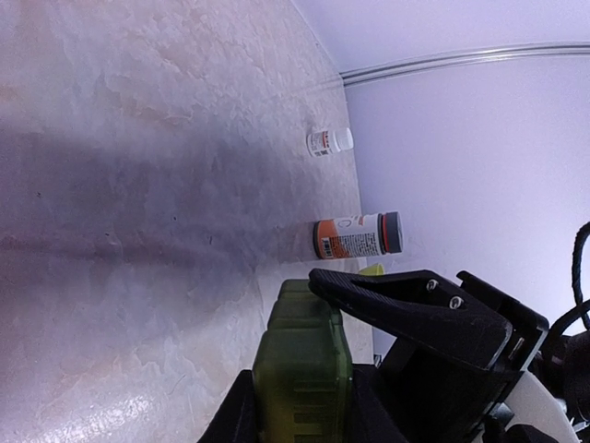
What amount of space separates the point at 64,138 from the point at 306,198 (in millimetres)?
314

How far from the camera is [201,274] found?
0.21m

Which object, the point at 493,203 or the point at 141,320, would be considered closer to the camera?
the point at 141,320

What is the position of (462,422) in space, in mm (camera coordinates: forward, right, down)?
(111, 73, 87)

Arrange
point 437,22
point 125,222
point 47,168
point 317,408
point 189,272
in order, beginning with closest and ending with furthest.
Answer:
point 317,408
point 47,168
point 125,222
point 189,272
point 437,22

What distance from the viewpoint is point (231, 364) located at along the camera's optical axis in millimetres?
223

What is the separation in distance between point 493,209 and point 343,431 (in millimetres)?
768

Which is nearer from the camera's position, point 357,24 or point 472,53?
point 357,24

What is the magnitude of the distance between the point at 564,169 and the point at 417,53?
47.7 centimetres

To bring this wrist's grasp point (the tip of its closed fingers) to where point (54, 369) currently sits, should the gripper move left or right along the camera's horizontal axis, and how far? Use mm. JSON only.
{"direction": "left", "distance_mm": 105}

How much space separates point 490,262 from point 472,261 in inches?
1.87

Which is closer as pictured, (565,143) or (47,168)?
(47,168)

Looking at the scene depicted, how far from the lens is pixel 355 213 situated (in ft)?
2.21

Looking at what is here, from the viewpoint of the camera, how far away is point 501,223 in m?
0.67

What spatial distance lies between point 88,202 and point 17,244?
0.04 m

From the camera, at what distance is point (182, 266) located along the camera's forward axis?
19.3cm

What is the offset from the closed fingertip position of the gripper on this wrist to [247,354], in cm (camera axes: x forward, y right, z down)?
(15.0, -4.0, 5.5)

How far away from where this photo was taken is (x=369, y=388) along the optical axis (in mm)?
78

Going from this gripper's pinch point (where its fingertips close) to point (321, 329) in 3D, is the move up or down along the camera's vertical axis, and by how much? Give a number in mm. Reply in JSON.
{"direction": "up", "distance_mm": 21}

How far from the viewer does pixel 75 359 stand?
114 millimetres

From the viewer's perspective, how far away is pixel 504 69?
26.44 inches

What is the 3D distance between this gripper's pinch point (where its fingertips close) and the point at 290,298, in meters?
0.03

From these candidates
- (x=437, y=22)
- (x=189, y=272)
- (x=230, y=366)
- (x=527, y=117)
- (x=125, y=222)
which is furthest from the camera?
(x=527, y=117)

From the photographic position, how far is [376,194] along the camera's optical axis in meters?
0.80

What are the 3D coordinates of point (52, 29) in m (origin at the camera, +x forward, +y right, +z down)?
(0.110, -0.122, -0.096)

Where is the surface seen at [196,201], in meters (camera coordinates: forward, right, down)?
(0.215, -0.067, -0.014)

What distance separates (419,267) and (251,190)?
0.59 metres
